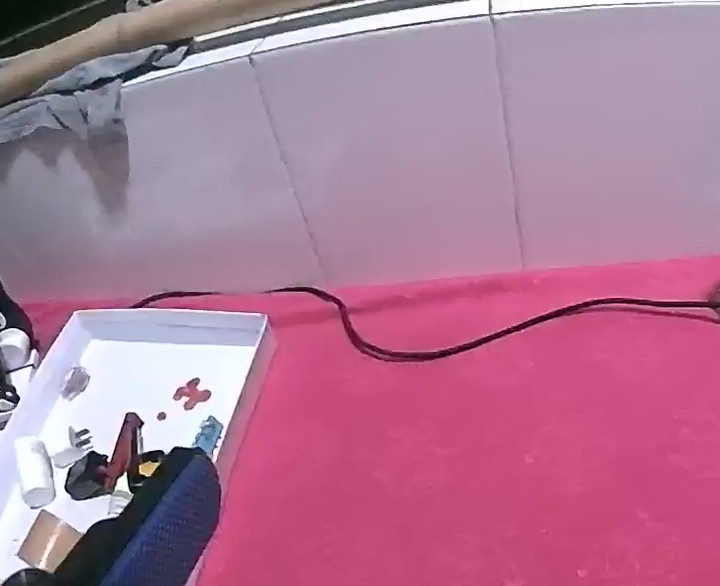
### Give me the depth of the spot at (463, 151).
approximately 0.504 m

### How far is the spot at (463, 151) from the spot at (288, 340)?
approximately 0.240 m

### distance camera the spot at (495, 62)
approximately 0.448 m

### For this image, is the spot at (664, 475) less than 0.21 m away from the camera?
no

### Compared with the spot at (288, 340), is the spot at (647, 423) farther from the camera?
no

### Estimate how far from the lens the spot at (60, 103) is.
approximately 0.539 m

